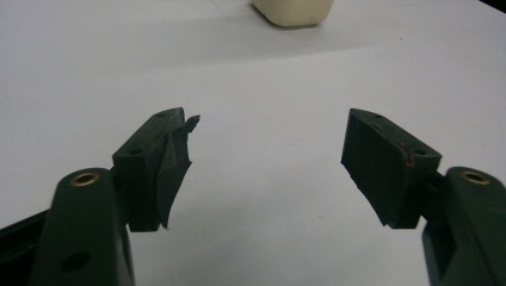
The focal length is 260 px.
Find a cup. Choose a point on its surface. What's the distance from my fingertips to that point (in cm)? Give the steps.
Where the fingertips would meet: at (264, 132), depth: about 10.8 cm
Cup: at (292, 12), depth: about 27.3 cm
Ahead = object depth - fingertip depth = 27.3 - 10.8 = 16.5 cm
Right of the fingertips: about 3.7 cm
Down from the fingertips: about -13.4 cm
Total distance = sqrt(ahead^2 + right^2 + down^2) = sqrt(16.5^2 + 3.7^2 + (-13.4)^2) = 21.6 cm
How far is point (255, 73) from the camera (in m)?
0.23
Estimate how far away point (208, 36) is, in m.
0.26
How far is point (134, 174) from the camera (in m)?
0.07
